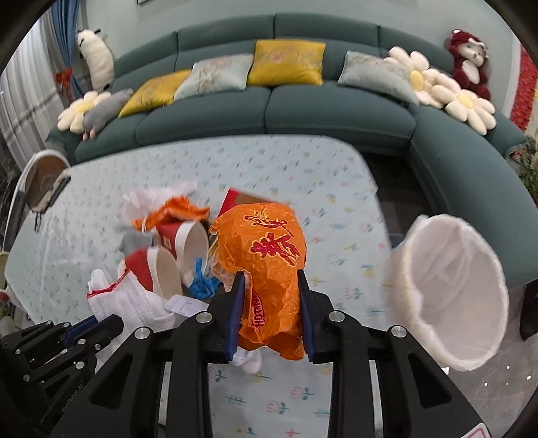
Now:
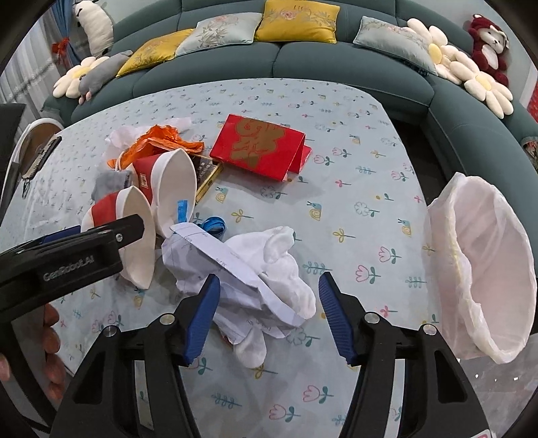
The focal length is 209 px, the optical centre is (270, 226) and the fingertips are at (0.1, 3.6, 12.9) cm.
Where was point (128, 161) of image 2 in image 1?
[152, 225]
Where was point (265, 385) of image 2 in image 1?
[262, 387]
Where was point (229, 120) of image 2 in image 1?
[230, 193]
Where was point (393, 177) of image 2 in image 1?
[361, 228]
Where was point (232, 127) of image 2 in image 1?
[232, 199]
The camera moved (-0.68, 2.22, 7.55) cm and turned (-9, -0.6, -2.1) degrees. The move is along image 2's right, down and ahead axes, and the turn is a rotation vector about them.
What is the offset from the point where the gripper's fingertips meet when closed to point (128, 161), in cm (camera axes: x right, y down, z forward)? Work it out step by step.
Same point in image 1: (152, 225)
Lens distortion: too large to triangulate
Depth ≈ 17.9 cm
Right of the camera ≈ -15.2 cm
Down from the camera ≈ -7.0 cm
Offset = (right, down, depth) - fingertips = (-15.2, -7.0, 17.9) - (0.1, 3.6, 12.9) = (-15.3, -10.6, 5.0) cm
Would closing now pinch that exact spot? no
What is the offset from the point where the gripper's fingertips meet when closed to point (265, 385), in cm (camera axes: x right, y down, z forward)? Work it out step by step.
Same point in image 1: (262, 387)
Lens distortion: too large to triangulate
Depth ≈ 12.4 cm
Right of the camera ≈ -0.4 cm
Down from the camera ≈ 11.9 cm
Offset = (right, down, depth) - fingertips = (-0.4, 11.9, 12.4) - (0.1, 3.6, 12.9) = (-0.5, 8.3, -0.5) cm
Would closing now pinch that exact spot? no
